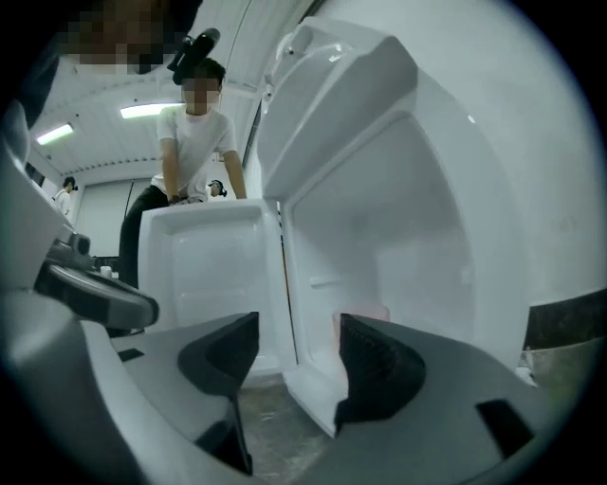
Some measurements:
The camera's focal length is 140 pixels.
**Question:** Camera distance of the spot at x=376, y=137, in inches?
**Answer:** about 4.4 inches

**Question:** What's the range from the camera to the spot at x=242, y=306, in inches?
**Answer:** about 10.3 inches

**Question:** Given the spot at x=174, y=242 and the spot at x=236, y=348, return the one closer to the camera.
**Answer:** the spot at x=236, y=348

